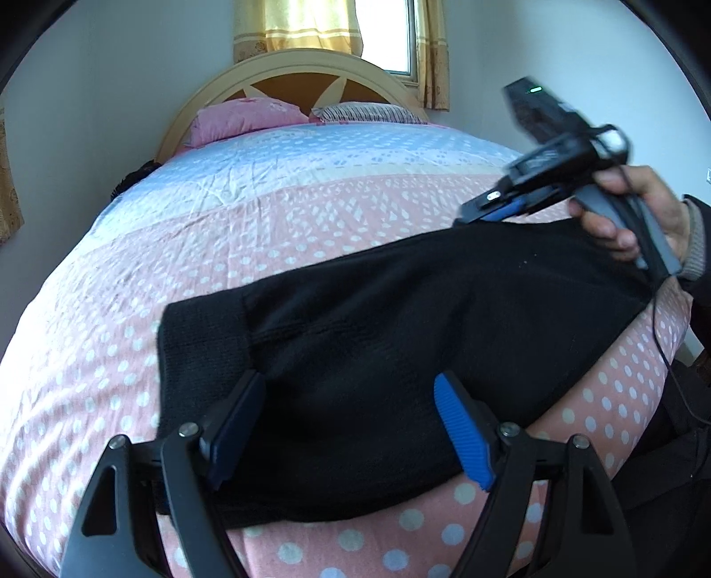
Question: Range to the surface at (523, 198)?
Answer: Approximately 18.7 cm.

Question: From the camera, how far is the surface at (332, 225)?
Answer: Approximately 26.0 cm.

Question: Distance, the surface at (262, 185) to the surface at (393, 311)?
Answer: Approximately 33.4 cm.

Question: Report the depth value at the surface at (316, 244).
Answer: Approximately 23.1 cm.

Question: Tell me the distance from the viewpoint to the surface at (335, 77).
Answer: Approximately 132.2 cm.

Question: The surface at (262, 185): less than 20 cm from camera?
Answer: No.

